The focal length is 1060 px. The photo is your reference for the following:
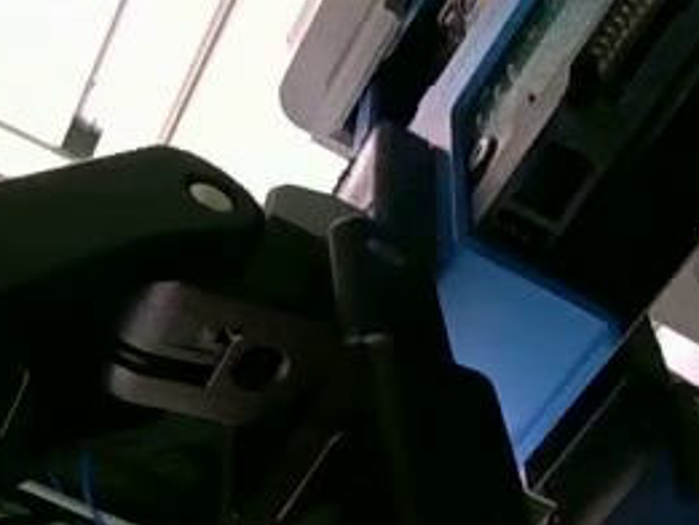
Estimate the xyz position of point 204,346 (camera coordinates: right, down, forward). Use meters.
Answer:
(-0.014, 0.008, 0.104)

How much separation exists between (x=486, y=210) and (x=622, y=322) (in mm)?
20

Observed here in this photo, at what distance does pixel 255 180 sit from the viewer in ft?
0.931

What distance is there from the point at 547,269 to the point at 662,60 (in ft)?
0.084

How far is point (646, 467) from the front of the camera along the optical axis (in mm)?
113

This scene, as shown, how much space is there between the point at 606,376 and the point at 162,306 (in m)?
0.058

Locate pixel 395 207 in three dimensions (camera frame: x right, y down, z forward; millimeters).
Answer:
(5, -6, 126)

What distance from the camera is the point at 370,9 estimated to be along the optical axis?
0.808 ft

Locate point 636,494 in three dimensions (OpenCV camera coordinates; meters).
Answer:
(0.031, 0.025, 0.112)

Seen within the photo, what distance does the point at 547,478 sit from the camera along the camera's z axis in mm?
131

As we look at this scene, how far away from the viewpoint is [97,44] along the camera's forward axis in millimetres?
270

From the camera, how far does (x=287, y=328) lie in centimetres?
10.5

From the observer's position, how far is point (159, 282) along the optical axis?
99 millimetres

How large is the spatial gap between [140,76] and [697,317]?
159mm

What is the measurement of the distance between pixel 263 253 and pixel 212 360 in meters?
0.014

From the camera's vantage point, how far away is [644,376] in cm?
12.4

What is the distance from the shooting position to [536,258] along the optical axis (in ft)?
0.383
